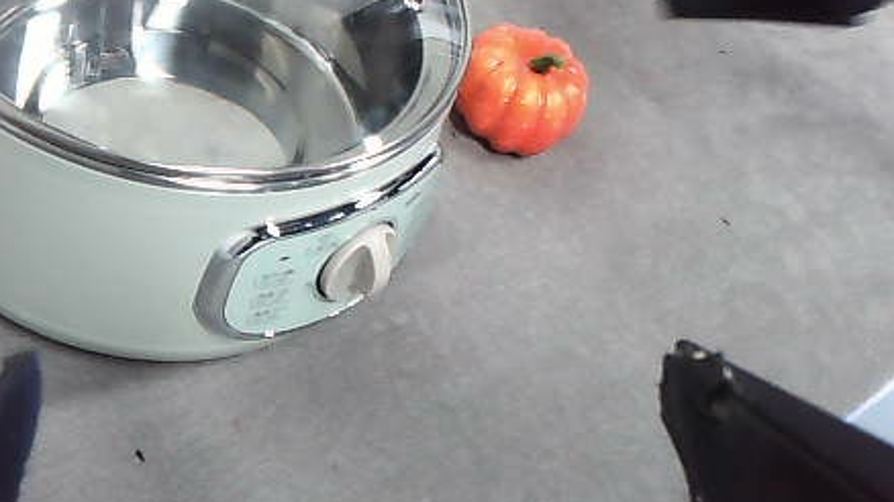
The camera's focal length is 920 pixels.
State whether the pot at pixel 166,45 appears left or right of the gripper.
left
How big is the sideways gap from the hand to the orange pumpkin, and which way in inches?
4.0 right
What distance along the pointing axis separates the jaws from the orange pumpkin in inches? Digits only.
16.5
tool tip to the knob at pixel 356,270, distance please
[inches] Digits only.
9.6
The pot — how far ahead of the fingertips along the approach axis in inches? Digits only.
15.4
